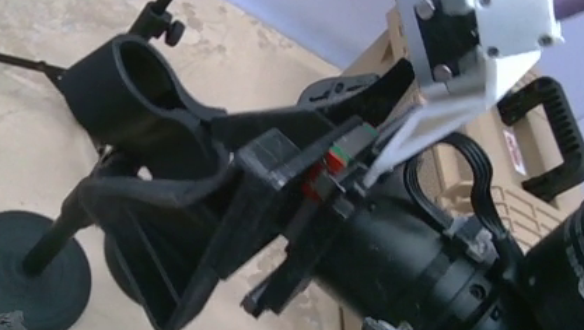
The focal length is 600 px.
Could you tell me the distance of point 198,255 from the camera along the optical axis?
8.96 inches

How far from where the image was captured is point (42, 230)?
0.475 meters

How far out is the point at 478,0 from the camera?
7.12 inches

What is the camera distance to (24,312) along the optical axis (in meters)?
0.422

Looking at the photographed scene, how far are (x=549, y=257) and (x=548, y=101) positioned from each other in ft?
1.737

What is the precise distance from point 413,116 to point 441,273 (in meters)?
0.059

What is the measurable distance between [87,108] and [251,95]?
52.1cm

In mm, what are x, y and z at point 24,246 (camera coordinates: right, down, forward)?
(-213, 64, 454)

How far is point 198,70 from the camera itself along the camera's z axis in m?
0.741

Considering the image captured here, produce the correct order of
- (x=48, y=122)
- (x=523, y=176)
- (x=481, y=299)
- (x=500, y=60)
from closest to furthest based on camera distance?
(x=500, y=60), (x=481, y=299), (x=48, y=122), (x=523, y=176)

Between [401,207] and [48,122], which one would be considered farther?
[48,122]

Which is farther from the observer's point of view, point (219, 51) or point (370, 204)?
point (219, 51)

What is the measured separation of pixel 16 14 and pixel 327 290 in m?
0.502

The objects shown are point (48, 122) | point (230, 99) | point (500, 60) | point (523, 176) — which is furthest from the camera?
point (230, 99)

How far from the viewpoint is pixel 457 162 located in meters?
0.616

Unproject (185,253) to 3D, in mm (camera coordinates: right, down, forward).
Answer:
(-42, 35, 232)

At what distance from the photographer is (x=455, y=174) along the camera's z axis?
0.601 m

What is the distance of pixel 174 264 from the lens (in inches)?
9.22

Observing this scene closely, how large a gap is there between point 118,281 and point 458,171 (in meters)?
0.340

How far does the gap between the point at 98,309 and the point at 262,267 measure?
198 mm

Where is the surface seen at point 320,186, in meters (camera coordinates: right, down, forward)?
(0.009, 0.008, 0.201)

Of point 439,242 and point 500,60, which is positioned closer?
point 500,60

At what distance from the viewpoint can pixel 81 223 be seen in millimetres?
370
